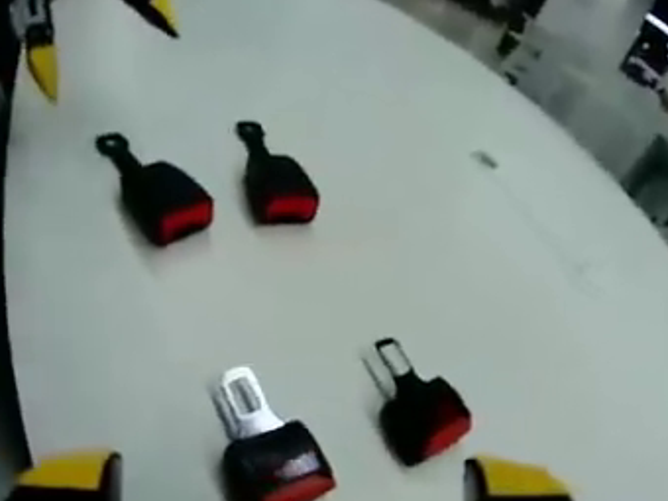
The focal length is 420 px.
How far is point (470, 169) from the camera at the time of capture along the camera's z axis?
21.64 inches

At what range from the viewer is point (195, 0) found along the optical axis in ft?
2.46

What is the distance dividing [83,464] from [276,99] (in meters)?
0.48

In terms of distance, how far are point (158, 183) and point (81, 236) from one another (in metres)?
0.07

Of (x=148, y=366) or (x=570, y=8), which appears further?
(x=570, y=8)

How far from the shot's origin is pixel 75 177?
0.986 feet

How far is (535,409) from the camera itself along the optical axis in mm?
303

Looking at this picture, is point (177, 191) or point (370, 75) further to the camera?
point (370, 75)

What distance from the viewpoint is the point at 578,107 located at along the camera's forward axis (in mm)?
1016

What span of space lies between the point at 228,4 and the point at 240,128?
0.56 m

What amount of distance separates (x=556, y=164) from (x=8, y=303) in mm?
885

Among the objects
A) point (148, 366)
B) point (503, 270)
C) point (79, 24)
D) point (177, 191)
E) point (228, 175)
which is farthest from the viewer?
point (79, 24)

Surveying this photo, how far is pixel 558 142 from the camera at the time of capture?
87.9cm

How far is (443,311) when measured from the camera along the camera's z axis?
1.119 feet

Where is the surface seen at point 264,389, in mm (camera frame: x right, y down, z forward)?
(-41, 85, 240)

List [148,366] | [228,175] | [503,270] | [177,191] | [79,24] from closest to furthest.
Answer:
[148,366]
[177,191]
[228,175]
[503,270]
[79,24]

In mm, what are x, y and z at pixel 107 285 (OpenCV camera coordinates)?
(-150, 22, 246)

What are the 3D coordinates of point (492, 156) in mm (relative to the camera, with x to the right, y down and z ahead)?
(255, -151, 620)

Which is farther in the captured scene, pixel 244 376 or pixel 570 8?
pixel 570 8

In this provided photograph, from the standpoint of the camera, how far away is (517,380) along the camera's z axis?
1.043ft

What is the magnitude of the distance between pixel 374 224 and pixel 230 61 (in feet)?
1.15

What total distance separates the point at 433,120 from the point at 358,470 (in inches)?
21.38

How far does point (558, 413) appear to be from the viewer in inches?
12.21
